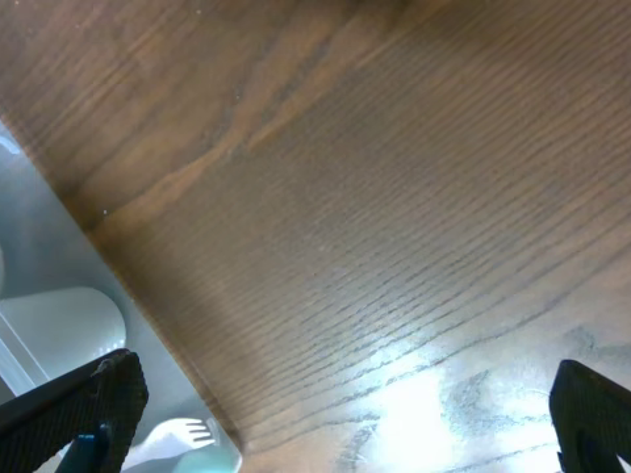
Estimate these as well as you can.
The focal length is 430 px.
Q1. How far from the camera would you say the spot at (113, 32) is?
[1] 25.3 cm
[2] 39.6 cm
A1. 1

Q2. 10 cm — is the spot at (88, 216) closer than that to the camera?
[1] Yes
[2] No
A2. 2

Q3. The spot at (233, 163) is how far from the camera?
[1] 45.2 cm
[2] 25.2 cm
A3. 2

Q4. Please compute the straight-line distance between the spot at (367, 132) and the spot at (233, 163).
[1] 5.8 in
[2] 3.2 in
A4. 2

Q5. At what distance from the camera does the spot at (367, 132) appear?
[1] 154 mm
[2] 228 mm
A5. 2

